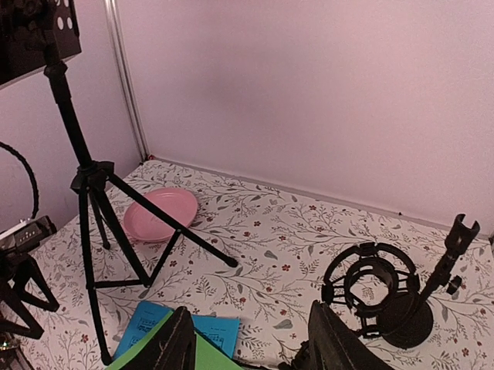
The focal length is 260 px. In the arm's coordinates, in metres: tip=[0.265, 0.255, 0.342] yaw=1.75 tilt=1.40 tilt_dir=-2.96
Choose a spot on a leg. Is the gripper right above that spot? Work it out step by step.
Leg: at (116, 180)
Spot straight below the gripper: below the picture
Offset right in the picture: about -0.183 m
Offset up in the picture: about 0.225 m
Picture right, in the arm's axes = (cos(yaw), sin(yaw)) = (cos(1.75), sin(1.75)) = (-0.178, 0.984)
Picture up, in the arm's axes = (-sin(yaw), cos(yaw)) = (-0.984, -0.178)
Move = offset right * picture right + offset up * picture up = -0.183 * (-0.178, 0.984) + 0.225 * (-0.984, -0.178) = (-0.189, -0.220) m
Target = tip + move = (0.265, 0.255) + (-0.189, -0.220) = (0.076, 0.035) m
Length of the move = sqrt((-0.189)^2 + (-0.220)^2) = 0.290 m
Lined up (within 0.02 m)? 0.290 >= 0.02, so no
